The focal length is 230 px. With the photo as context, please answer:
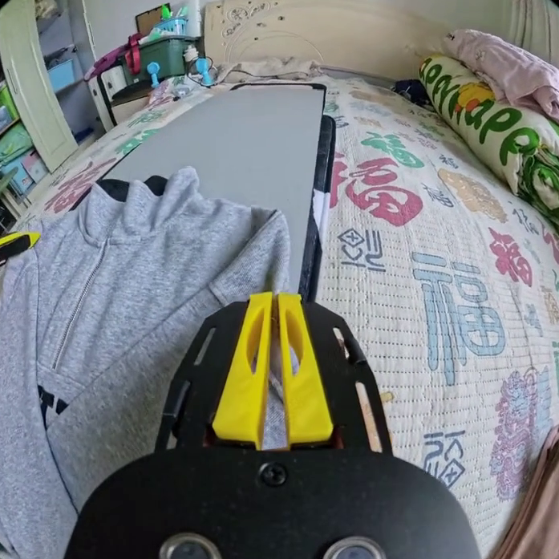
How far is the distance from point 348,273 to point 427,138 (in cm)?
110.5

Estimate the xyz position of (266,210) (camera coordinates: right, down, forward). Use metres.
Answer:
(-0.023, -0.129, 0.417)

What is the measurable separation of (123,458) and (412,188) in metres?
0.89

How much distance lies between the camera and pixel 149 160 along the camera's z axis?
0.68m

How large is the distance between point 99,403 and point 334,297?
1.340 feet

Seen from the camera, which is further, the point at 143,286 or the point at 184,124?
the point at 184,124

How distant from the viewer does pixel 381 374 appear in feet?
1.00

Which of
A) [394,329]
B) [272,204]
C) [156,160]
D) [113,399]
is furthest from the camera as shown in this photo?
[156,160]

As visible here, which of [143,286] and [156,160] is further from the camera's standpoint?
[156,160]

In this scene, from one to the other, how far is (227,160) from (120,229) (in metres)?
0.36

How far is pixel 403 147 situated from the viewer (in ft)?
2.56

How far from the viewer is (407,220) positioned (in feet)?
1.65

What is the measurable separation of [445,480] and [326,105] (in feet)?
4.95

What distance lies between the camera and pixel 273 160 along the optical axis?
60.2 cm

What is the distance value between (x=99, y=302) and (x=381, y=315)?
0.51 meters

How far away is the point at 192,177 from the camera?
1.608 feet

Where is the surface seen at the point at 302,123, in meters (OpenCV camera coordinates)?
(0.095, -0.625, 0.801)

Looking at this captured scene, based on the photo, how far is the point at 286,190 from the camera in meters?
0.51

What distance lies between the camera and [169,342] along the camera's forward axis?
0.973ft

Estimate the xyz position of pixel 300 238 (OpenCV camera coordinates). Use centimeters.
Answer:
(3.9, -7.6, 42.0)

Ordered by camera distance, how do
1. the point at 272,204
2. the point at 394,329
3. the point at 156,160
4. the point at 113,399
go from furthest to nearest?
the point at 156,160
the point at 272,204
the point at 394,329
the point at 113,399

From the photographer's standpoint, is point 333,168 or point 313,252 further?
point 333,168

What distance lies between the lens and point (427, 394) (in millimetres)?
287
